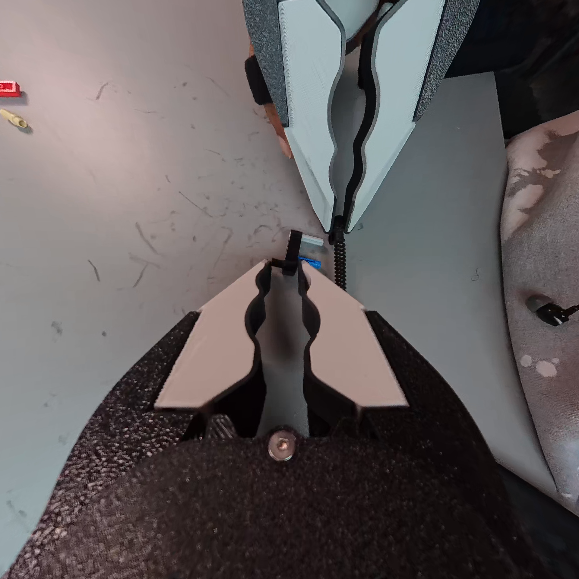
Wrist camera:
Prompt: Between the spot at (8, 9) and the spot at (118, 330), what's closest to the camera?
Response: I'd say the spot at (118, 330).

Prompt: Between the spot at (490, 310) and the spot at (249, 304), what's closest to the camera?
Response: I'd say the spot at (249, 304).

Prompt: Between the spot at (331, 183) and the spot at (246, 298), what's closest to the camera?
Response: I'd say the spot at (246, 298).

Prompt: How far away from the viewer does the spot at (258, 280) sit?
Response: 11.8 centimetres from the camera.

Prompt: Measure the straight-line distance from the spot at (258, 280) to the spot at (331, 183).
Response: 6.8 centimetres or so.

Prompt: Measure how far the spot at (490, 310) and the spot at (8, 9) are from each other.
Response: Estimated: 39.4 centimetres.

